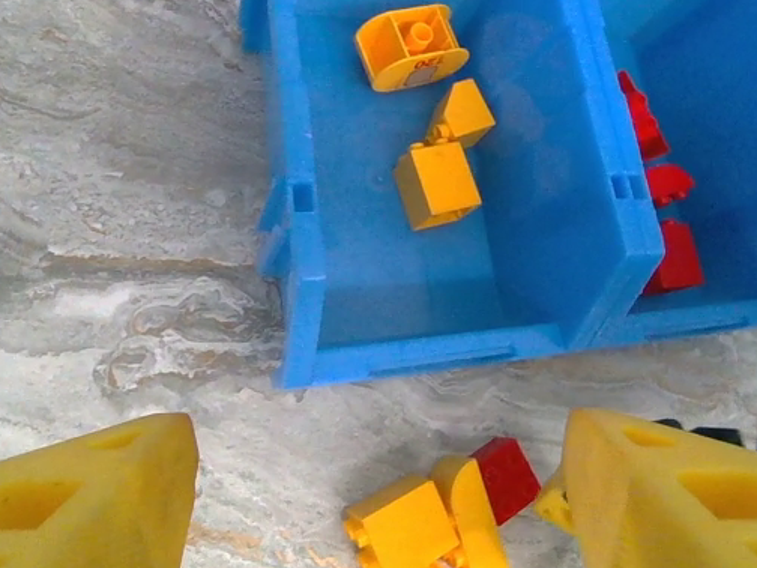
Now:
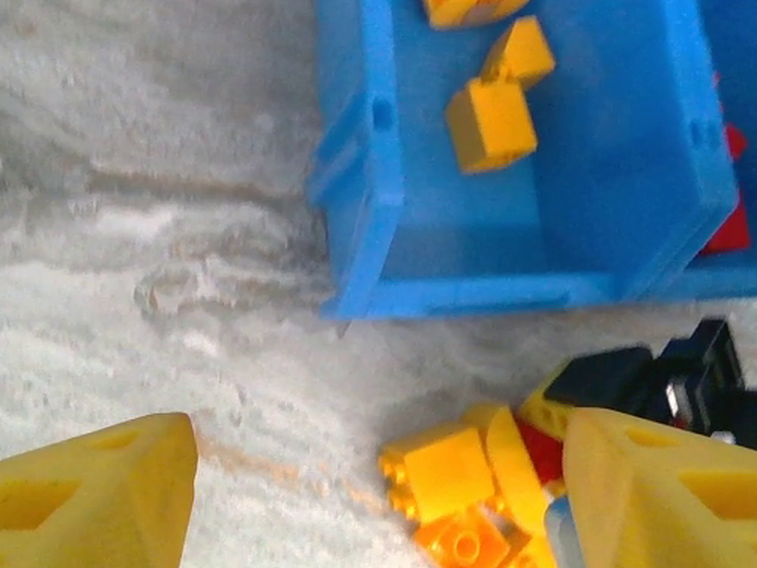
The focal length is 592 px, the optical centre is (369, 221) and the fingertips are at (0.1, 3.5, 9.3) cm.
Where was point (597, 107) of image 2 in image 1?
[538, 160]
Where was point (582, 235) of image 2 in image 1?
[531, 286]
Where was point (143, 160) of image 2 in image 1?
[99, 242]
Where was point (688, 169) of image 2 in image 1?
[614, 221]
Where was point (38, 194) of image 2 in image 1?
out of view
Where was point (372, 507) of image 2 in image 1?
out of view
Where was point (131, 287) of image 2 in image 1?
[90, 367]
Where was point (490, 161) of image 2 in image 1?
[439, 218]
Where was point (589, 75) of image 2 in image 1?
[529, 130]
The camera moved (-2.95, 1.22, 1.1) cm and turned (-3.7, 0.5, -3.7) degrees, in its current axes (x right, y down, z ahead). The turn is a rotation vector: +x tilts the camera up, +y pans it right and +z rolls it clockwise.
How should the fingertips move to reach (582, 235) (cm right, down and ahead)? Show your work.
Match in image 1: (531, 286)
Lens distortion: small
With the camera's turn undone = (531, 286) rotated by (3.7, -0.5, 3.7) degrees = (521, 257)
Parallax in x = 521 − 582 = -61 px
Pixels from centre = 521 − 369 = 152 px
Depth = (focal length × move right − pixels from centre × move ahead) / parallax = (592 × (-2.95) − 152 × 1.1) / (-61) = (-1746.4 − 167.2) / (-61) = -1913.6 / (-61) = 31.4 cm
Right of the camera = (x − centre x) × depth / focal length = (582 − 369) × 31.4 / 592 = 11.3 cm
Down from the camera = (y − centre y) × depth / focal length = (235 − 221) × 31.4 / 592 = 0.7 cm
Offset = (right, down, depth) − fingertips = (11.3, 0.7, 31.4) − (0.1, 3.5, 9.3) = (11.2, -2.8, 22.1) cm
Between the fingers? no
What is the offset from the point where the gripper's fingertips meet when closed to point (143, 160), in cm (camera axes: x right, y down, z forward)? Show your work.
Match in image 1: (99, 242)
Lens distortion: small
With the camera's turn undone = (99, 242) rotated by (3.7, -0.5, 3.7) degrees = (93, 186)
Parallax in x = 93 − 143 = -50 px
Pixels from centre = 93 − 369 = -276 px
Depth = (focal length × move right − pixels from centre × move ahead) / parallax = (592 × (-2.95) − (-276) × 1.1) / (-50) = (-1746.4 − (-303.6)) / (-50) = -1442.8 / (-50) = 28.9 cm
Right of the camera = (x − centre x) × depth / focal length = (143 − 369) × 28.9 / 592 = -11.0 cm
Down from the camera = (y − centre y) × depth / focal length = (160 − 221) × 28.9 / 592 = -3.0 cm
Offset = (right, down, depth) − fingertips = (-11.0, -3.0, 28.9) − (0.1, 3.5, 9.3) = (-11.1, -6.5, 19.6) cm
Between the fingers? no
